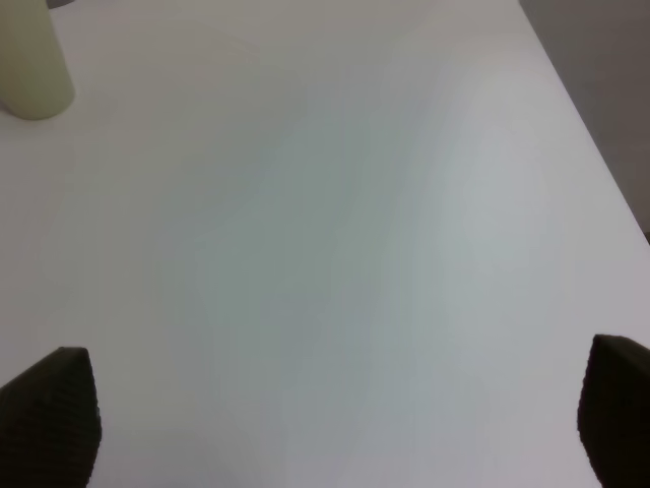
Operator: Looking at this photo, is pixel (80, 399) farther from the camera than pixel (160, 85)? Yes or no?
Robot: No
Operator: depth of pixel (60, 189)
Give it in cm. A rough figure will do. Number only.
Robot: 46
Operator: Between pixel (149, 137) and pixel (87, 315), which is further from where the shot was taken?
Robot: pixel (149, 137)
Operator: Depth of pixel (605, 77) from the viewer in cm? A rough figure will do. Number only.
Robot: 88
Operator: Work out how far pixel (605, 77) is from pixel (60, 189). Give it in cm. A rough figure will do. Number only.
Robot: 75
Operator: i need the depth for pixel (293, 124)
Give it in cm. A rough figure will do. Number only.
Robot: 52
